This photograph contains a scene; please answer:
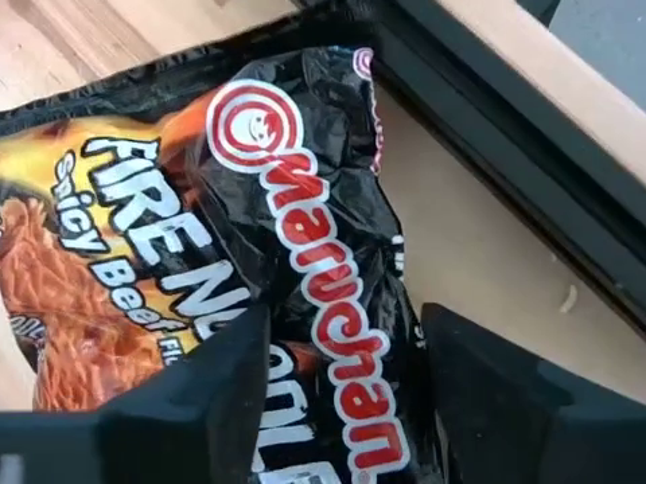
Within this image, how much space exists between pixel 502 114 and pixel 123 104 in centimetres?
9.9

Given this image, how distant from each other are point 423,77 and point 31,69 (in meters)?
0.144

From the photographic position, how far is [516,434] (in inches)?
2.66

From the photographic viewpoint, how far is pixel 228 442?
0.221 ft

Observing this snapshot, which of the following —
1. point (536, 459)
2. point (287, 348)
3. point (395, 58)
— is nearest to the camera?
point (536, 459)

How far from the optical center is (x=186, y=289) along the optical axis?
10.4cm

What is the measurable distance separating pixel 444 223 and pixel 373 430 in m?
0.062

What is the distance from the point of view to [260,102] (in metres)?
0.102

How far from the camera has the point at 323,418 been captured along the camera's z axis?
0.323ft

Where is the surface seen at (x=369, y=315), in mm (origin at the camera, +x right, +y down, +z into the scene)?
(10, 16, 97)

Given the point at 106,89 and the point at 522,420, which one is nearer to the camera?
the point at 522,420

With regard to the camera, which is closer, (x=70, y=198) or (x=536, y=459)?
(x=536, y=459)

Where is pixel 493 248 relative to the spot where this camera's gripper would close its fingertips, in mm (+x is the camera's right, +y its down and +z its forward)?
(41, -17, 16)

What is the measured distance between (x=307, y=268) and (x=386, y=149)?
2.08 inches

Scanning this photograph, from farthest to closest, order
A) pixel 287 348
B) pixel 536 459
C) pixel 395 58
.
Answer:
1. pixel 395 58
2. pixel 287 348
3. pixel 536 459

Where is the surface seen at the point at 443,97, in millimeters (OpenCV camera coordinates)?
(32, -39, 119)

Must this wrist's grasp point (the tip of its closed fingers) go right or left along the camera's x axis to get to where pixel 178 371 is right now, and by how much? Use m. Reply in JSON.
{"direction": "left", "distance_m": 0.030}

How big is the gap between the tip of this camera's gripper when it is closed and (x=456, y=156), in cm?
5.6

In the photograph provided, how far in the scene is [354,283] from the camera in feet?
0.319

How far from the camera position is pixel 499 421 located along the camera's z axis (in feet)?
0.237

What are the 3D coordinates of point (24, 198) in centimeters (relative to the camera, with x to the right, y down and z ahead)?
(-7.7, -1.1, 11.0)

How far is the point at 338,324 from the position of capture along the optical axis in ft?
0.321

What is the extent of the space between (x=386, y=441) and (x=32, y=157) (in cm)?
11.2

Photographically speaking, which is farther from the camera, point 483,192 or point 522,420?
point 483,192

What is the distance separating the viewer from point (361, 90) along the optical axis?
103 millimetres

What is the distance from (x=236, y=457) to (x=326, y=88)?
0.080 meters

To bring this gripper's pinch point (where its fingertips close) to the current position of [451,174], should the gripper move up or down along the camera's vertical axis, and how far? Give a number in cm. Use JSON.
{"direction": "up", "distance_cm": 3.9}
